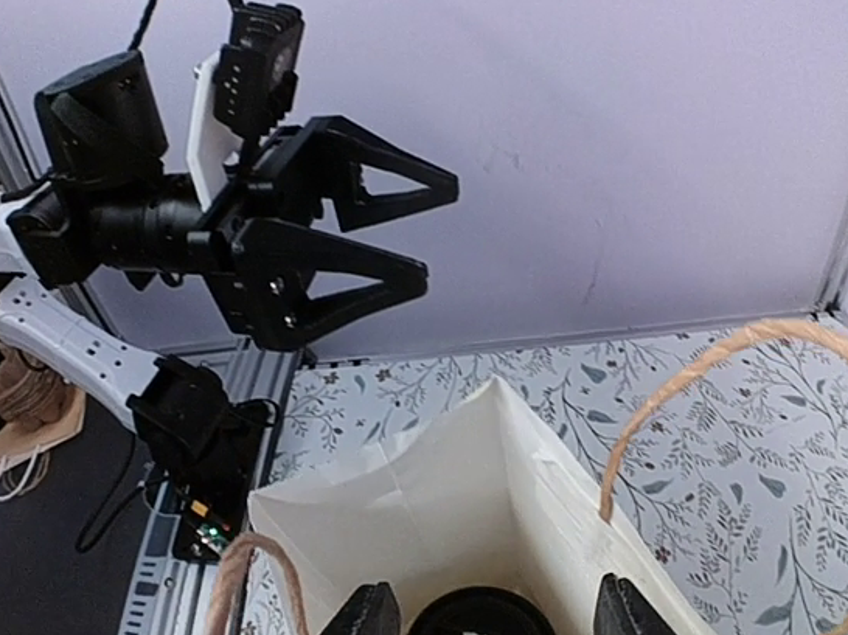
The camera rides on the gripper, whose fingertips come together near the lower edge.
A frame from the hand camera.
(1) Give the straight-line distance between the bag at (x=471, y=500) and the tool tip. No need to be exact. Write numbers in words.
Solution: Sixteen centimetres.
